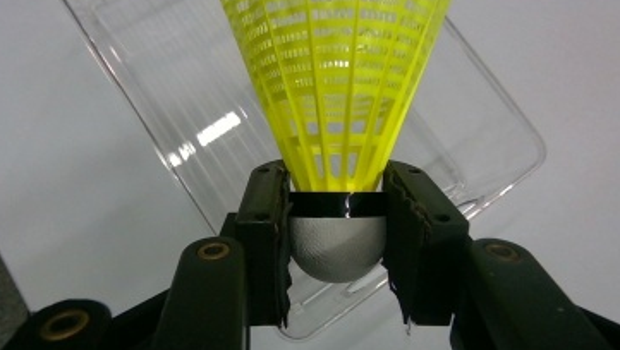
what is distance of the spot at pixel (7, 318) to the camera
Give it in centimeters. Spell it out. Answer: Seventy-six centimetres
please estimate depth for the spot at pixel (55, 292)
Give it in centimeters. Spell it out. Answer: Twenty-two centimetres
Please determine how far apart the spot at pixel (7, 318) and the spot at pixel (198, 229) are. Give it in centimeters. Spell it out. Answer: Eighty-two centimetres
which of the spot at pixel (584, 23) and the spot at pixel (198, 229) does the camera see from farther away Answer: The spot at pixel (584, 23)
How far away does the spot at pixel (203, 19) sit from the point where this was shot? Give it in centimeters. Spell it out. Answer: Twenty-six centimetres
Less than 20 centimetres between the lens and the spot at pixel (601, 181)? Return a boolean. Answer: False
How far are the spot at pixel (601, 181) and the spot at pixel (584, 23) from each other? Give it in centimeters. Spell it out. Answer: Thirteen centimetres
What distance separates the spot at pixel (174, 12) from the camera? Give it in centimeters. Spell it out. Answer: Twenty-six centimetres
